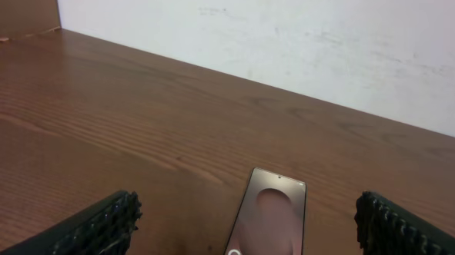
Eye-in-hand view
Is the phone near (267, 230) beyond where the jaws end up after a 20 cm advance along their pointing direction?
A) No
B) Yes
A) No
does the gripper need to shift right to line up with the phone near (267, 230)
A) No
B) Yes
B) Yes
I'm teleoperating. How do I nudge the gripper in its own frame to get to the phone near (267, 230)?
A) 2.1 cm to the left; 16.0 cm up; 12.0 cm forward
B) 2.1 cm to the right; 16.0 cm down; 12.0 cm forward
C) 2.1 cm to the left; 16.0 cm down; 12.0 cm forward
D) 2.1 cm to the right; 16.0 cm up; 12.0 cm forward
B) 2.1 cm to the right; 16.0 cm down; 12.0 cm forward
